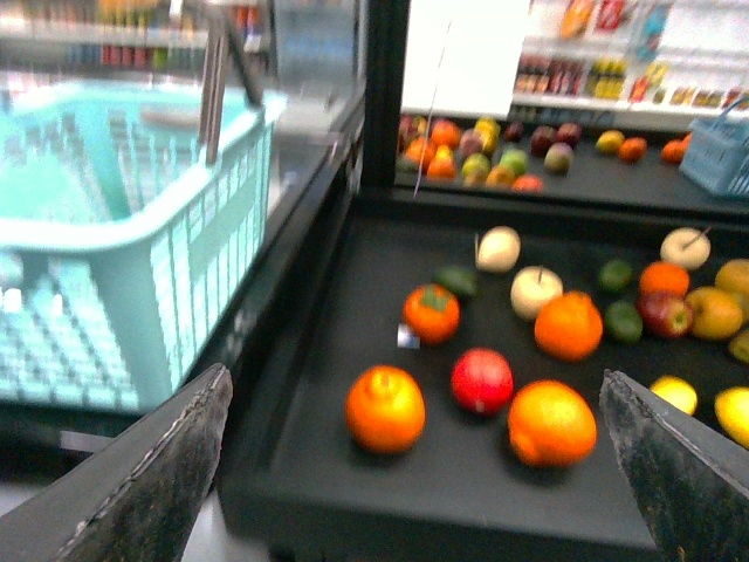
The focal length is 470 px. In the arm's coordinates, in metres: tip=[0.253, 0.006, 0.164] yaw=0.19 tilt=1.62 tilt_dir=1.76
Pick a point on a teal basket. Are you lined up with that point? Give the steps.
Teal basket: at (129, 233)
Where the gripper would land if lowered vertically: below the picture
Offset right in the picture: about -0.146 m
Offset up in the picture: about 0.169 m
Picture right, in the arm's axes = (cos(yaw), sin(yaw)) = (cos(0.19), sin(0.19)) = (0.982, 0.189)
Picture up, in the arm's axes = (-sin(yaw), cos(yaw)) = (-0.189, 0.982)
Move = offset right * picture right + offset up * picture up = -0.146 * (0.982, 0.189) + 0.169 * (-0.189, 0.982) = (-0.175, 0.138) m
New position = tip + move = (0.253, 0.006) + (-0.175, 0.138) = (0.078, 0.144) m
Length of the move = sqrt((-0.175)^2 + 0.138^2) = 0.223 m
Lined up (within 0.02 m)? 0.223 >= 0.02, so no
